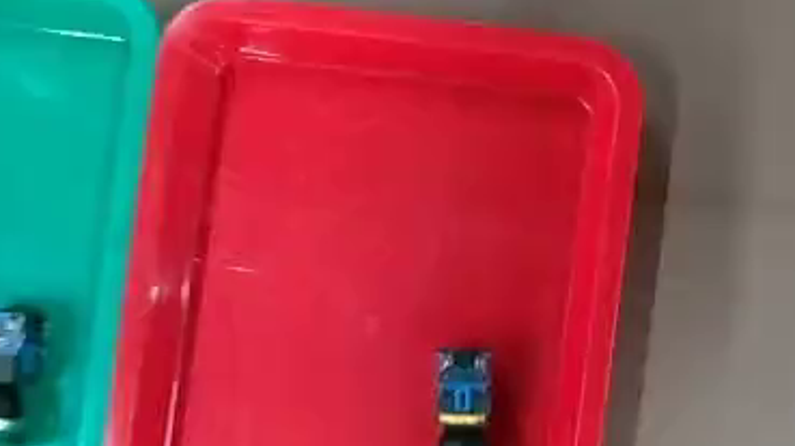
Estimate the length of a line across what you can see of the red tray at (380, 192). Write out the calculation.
True span ≈ 26.1 cm
Edges: (128, 293), (611, 354)
Span in pixels = √((611 - 128)² + (354 - 293)²) = 487 px
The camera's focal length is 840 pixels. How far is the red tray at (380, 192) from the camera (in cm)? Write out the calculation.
Depth = focal length · true span / span in pixels = 840 · 26.1 / 487 = 45.0 cm
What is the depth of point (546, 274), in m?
0.473
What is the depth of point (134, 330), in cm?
44.8
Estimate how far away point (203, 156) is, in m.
0.472
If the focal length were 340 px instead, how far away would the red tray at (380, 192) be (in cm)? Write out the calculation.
Depth = focal length · true span / span in pixels = 340 · 26.1 / 487 = 18.2 cm
